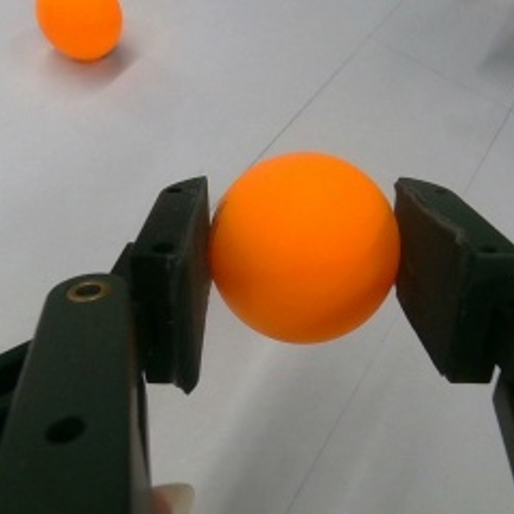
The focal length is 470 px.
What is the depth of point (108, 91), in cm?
23.5
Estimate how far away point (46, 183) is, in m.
0.205
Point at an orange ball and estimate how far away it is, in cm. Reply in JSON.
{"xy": [305, 251], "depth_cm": 9.2}
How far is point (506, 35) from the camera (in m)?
0.297
